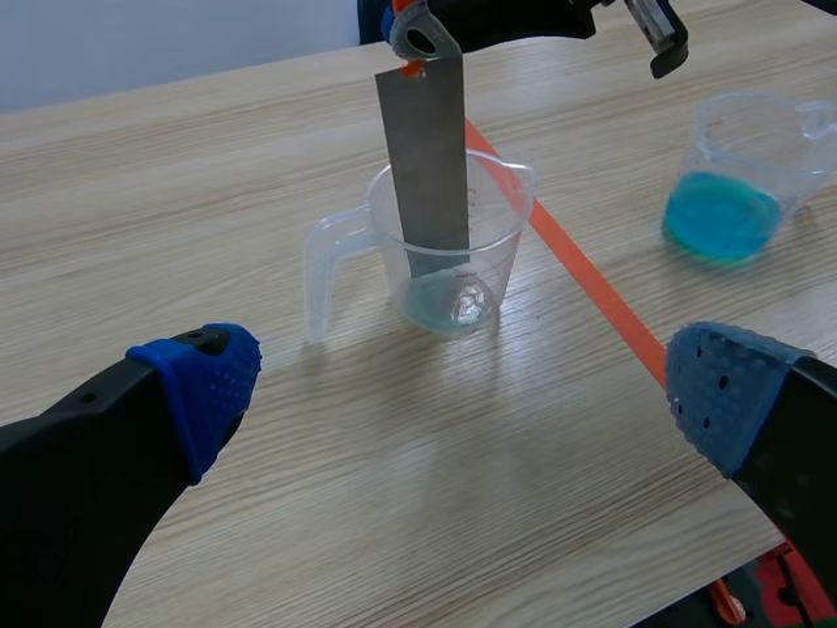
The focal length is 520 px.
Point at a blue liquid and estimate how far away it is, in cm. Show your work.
Pixel: (719, 216)
Edges: (672, 192), (768, 240)
Apparent size = √((768 - 672)² + (240 - 192)²) = 107 px
Physical size ≈ 7.4 cm
Distance = focal length · physical size / apparent size = 520 · 7.4 / 107 = 36.0 cm
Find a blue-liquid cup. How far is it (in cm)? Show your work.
Pixel: (763, 151)
Edges: (729, 259), (779, 97)
Apparent size = √((779 - 729)² + (259 - 97)²) = 170 px
Physical size ≈ 11.5 cm
Distance = focal length · physical size / apparent size = 520 · 11.5 / 170 = 35.2 cm
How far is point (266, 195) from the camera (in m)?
0.437
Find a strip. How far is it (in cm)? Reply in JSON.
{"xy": [637, 336], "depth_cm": 34.3}
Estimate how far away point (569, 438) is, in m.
0.303
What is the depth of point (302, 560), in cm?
26.6
